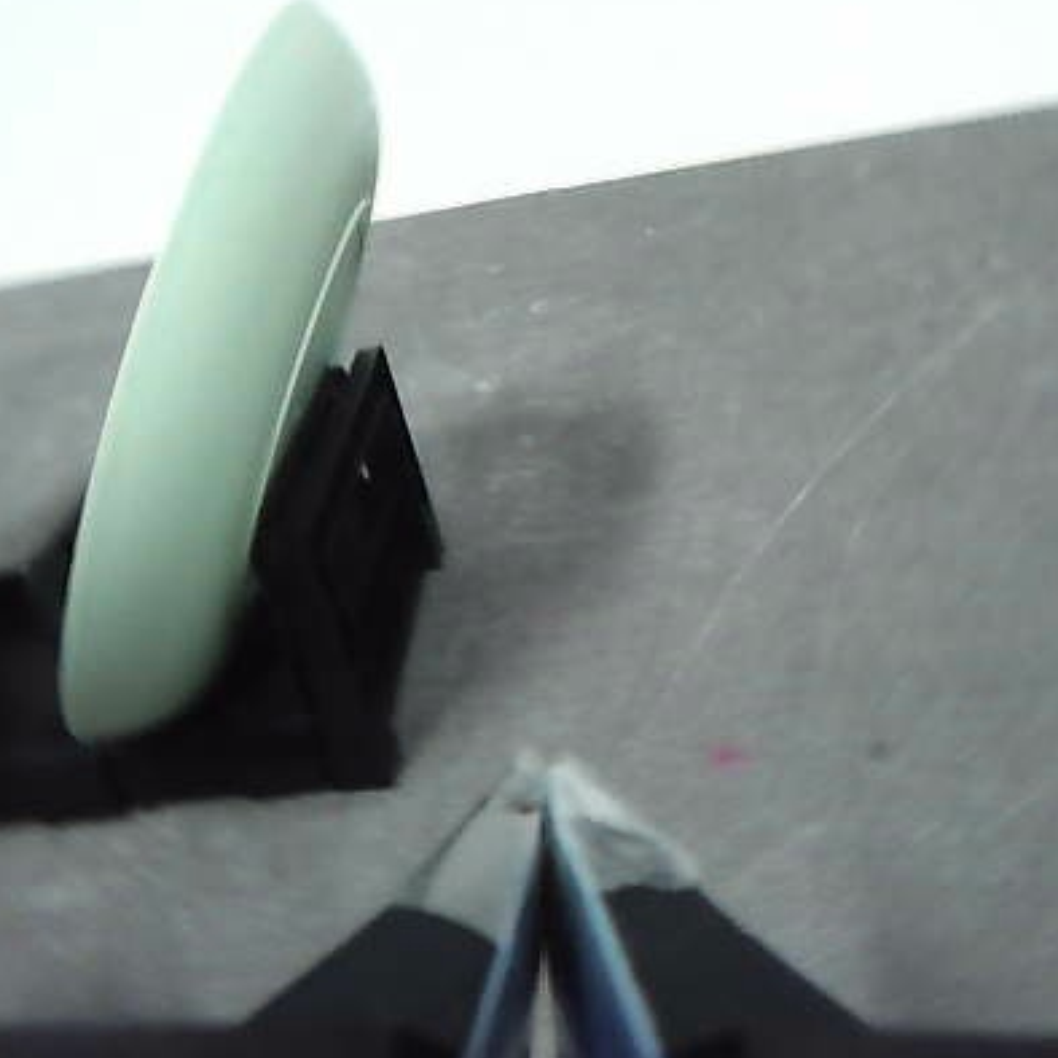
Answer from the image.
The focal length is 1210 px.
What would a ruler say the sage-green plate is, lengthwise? I'd guess 7.0 in.
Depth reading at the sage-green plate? Roughly 9.7 in.
